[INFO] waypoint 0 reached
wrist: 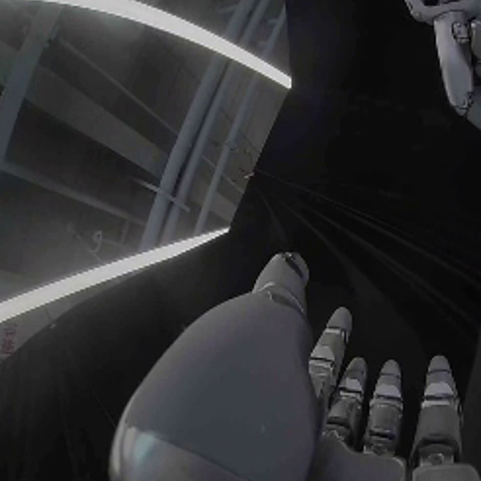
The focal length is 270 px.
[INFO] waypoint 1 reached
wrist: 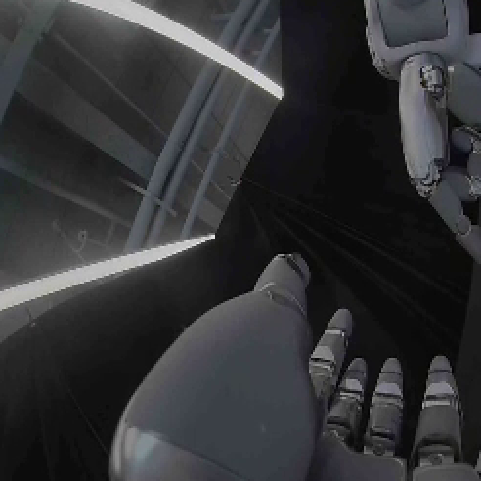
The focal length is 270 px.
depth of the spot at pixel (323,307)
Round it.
1.1 m
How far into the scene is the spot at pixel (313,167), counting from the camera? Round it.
1.5 m
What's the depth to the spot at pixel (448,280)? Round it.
0.9 m
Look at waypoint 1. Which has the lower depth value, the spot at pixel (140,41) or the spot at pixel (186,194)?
the spot at pixel (140,41)
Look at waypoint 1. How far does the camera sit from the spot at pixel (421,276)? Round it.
1.0 m
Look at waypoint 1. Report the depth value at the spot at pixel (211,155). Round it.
3.1 m
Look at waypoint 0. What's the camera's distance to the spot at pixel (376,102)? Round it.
1.4 m
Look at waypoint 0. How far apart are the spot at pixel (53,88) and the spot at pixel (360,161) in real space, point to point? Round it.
2.3 m
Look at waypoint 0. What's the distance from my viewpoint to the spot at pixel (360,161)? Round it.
1.3 m
